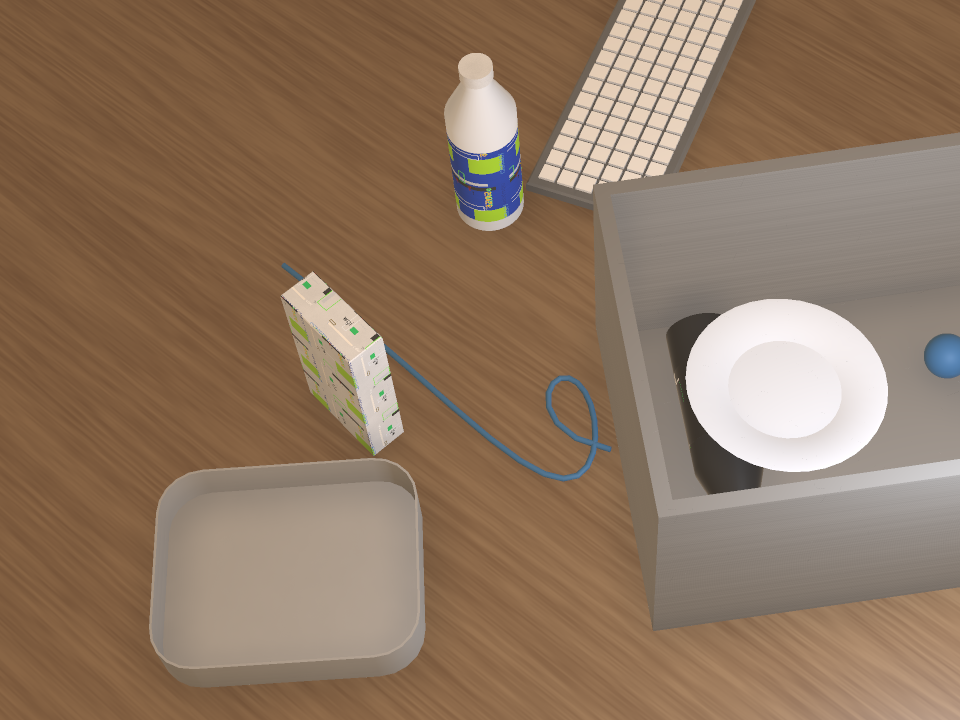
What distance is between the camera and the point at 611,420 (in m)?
1.513

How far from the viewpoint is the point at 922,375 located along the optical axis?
151.1 cm

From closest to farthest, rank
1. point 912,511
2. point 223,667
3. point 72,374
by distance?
1. point 912,511
2. point 223,667
3. point 72,374

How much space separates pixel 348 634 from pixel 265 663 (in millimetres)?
83

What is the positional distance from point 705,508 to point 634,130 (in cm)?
54.4

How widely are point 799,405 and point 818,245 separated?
143mm

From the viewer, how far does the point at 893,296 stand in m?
1.555

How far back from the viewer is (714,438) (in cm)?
140.9

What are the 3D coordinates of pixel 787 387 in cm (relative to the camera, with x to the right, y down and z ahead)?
(26.1, 2.3, 144.5)

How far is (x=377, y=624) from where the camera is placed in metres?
1.426

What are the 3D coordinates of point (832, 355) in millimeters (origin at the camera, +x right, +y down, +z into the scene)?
(302, -4, 1458)

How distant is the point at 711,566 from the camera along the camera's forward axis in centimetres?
130.9

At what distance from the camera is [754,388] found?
56.90 inches

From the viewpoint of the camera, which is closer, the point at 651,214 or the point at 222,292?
the point at 651,214

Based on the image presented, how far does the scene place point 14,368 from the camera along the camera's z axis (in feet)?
5.198

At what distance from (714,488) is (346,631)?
0.331 metres

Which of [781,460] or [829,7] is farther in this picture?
[829,7]

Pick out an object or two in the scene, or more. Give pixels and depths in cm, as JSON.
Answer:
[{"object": "keyboard", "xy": [639, 95], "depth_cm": 168.0}, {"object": "bottle", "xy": [484, 147], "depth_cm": 151.5}]
